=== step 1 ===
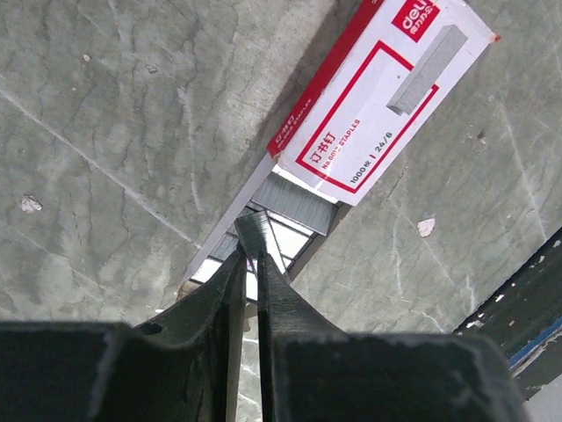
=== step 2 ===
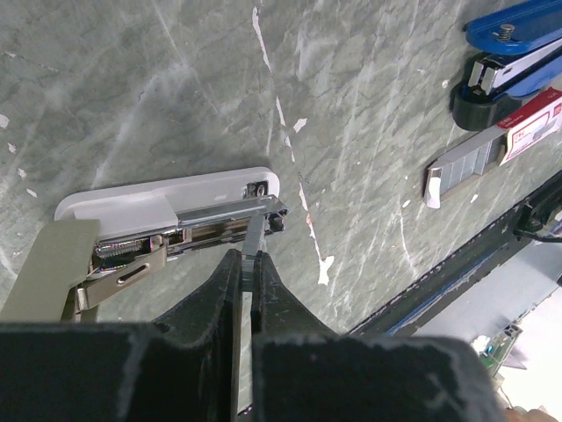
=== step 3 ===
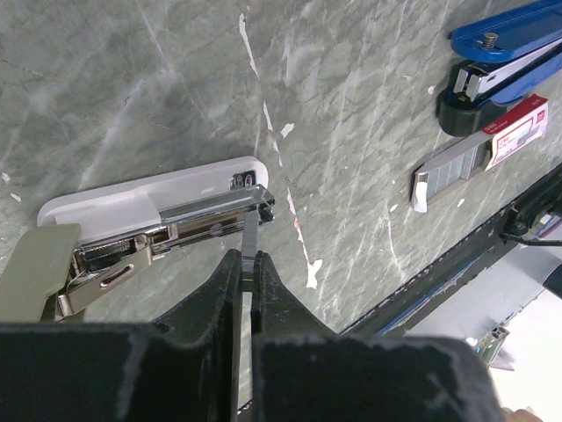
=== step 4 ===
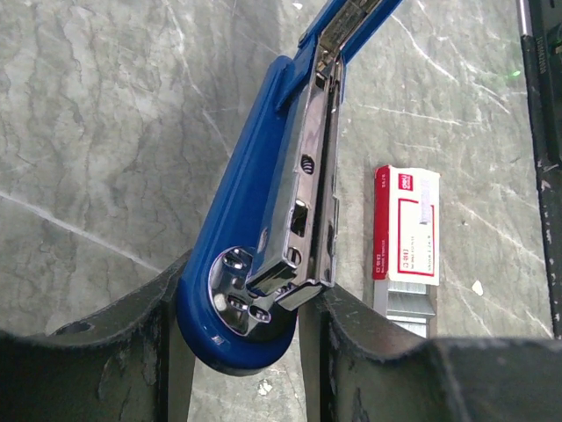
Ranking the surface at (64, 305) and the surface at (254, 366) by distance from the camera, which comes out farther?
surface at (64, 305)

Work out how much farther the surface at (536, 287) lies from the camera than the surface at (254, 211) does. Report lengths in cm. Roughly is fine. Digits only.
16

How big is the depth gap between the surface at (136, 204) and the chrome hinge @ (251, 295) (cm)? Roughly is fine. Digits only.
7

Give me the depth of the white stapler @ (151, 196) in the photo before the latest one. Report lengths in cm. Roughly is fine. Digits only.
16

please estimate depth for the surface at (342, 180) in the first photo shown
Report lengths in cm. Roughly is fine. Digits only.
13

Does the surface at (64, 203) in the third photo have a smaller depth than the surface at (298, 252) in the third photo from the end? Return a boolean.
true

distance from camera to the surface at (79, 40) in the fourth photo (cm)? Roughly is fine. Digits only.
18

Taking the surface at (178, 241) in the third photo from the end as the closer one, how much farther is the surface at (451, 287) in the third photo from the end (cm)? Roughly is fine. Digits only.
30

